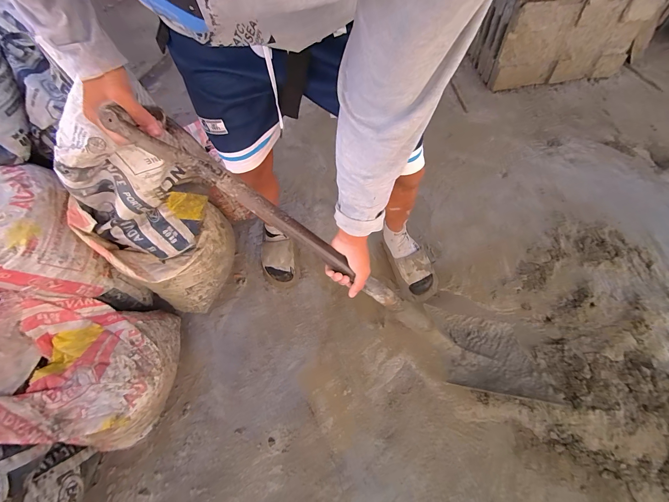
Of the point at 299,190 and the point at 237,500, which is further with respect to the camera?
the point at 299,190

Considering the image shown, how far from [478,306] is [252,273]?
31.52 inches

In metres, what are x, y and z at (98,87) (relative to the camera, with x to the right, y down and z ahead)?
(-0.314, -0.217, 0.381)

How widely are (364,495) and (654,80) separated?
7.849ft

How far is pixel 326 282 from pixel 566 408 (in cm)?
79.6

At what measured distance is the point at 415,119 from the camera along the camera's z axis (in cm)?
29.3

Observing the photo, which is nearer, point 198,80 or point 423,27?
point 423,27

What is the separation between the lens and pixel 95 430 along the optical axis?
2.122 feet

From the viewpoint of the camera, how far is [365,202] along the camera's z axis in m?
0.44

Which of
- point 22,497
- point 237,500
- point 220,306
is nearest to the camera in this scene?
point 22,497

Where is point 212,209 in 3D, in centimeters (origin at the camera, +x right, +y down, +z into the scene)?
(-37.2, -12.8, 87.6)

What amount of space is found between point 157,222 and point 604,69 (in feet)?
6.96

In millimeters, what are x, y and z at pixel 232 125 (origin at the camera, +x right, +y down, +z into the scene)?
(-187, -231, 527)

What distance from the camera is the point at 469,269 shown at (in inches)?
40.62

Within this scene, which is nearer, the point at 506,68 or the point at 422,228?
the point at 422,228

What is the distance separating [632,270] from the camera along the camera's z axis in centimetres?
97.0

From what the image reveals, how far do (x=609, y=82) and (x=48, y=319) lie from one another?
2.48m

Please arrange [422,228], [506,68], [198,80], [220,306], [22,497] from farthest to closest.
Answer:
[506,68] → [422,228] → [220,306] → [22,497] → [198,80]

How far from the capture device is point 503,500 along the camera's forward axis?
0.79 m

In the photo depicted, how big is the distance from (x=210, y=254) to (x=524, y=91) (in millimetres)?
1627

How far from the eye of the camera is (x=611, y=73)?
1471mm

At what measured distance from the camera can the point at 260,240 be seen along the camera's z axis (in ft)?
3.49

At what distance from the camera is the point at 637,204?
1.13 meters
